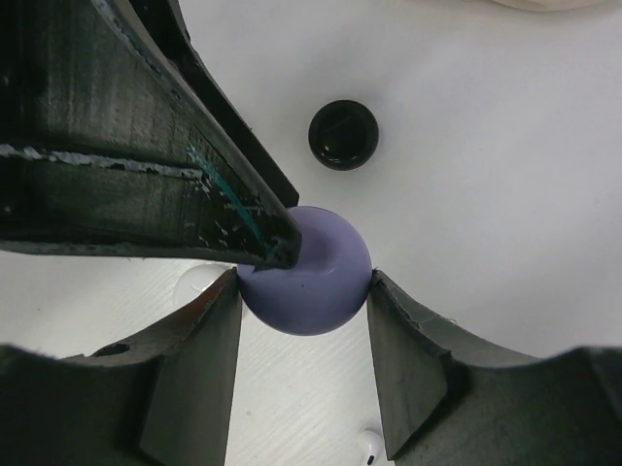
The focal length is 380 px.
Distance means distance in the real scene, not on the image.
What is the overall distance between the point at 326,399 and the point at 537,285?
16.3 centimetres

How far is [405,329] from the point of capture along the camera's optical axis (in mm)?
88

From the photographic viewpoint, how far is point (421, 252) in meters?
0.262

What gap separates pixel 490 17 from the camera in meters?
0.264

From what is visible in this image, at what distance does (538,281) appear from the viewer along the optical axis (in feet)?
0.816

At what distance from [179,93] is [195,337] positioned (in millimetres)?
57

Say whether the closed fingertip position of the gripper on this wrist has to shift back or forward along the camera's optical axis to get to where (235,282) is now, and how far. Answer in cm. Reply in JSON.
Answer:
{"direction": "back", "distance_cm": 1.8}

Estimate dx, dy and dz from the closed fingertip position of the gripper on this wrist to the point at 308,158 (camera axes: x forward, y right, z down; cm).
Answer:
(13.0, 0.0, -7.2)

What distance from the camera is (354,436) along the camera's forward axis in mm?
262

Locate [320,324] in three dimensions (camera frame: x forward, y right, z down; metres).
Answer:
(0.134, 0.003, 0.032)

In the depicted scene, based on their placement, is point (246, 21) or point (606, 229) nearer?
point (606, 229)

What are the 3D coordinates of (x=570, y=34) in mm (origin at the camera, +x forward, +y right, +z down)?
(255, 176, -136)

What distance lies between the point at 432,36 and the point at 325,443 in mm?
300

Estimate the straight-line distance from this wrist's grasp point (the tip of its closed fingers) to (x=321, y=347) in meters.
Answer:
0.136

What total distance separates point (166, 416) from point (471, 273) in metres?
0.234

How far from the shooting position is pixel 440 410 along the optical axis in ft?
0.211

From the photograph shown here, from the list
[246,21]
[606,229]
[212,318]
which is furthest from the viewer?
[246,21]

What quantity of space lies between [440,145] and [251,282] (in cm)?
19.0

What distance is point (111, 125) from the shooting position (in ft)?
0.302

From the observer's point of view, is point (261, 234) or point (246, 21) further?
point (246, 21)

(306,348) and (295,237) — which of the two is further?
(306,348)

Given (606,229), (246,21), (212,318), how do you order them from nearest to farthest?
(212,318) < (606,229) < (246,21)

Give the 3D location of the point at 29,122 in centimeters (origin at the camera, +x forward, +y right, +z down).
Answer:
(9.0, -6.7, -2.7)

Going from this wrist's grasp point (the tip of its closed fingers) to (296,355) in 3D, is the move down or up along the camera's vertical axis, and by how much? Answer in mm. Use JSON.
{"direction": "down", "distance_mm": 70}

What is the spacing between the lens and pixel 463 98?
26.4cm

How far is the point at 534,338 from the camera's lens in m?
0.247

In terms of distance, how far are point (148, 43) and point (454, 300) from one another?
23.5cm
